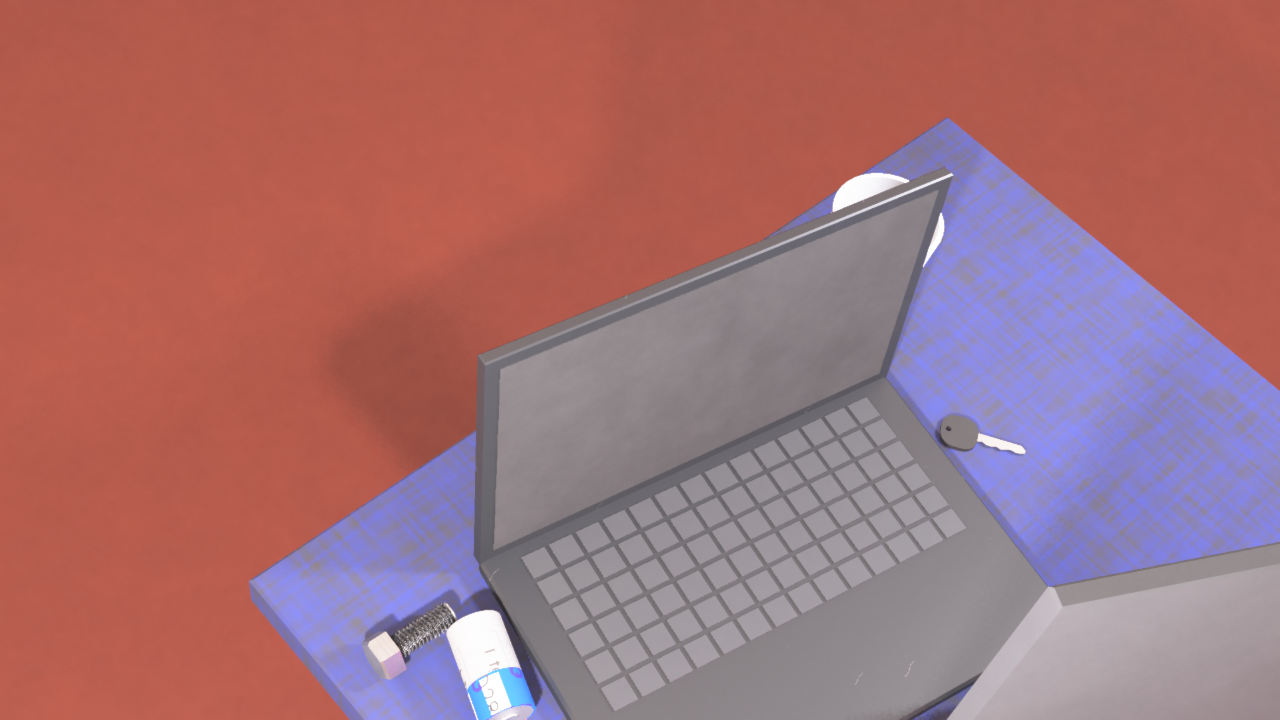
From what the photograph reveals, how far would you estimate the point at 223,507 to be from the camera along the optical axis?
66.28 inches

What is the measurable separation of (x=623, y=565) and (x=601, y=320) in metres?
0.19

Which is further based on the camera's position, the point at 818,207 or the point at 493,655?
the point at 818,207

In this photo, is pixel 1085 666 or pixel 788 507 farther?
pixel 788 507

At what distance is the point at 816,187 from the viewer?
2058 mm

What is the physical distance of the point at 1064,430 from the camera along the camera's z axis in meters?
1.09

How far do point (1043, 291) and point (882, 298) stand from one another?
0.706ft

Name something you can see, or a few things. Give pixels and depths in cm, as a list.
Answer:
- bolt (406,641): 92.1 cm
- battery (490,668): 90.4 cm

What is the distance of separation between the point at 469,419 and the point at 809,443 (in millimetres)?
800

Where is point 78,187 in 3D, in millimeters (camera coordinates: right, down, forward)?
(-662, -203, 1895)

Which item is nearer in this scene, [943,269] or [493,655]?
[493,655]

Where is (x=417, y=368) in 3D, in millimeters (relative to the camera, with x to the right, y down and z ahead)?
(-251, 10, 1816)

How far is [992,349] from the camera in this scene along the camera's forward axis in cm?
112.7

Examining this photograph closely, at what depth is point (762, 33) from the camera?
7.240 feet

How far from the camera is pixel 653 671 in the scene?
93.8cm

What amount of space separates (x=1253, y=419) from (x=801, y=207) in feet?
3.17

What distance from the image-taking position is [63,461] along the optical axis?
5.538 feet

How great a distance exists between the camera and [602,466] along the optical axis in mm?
960
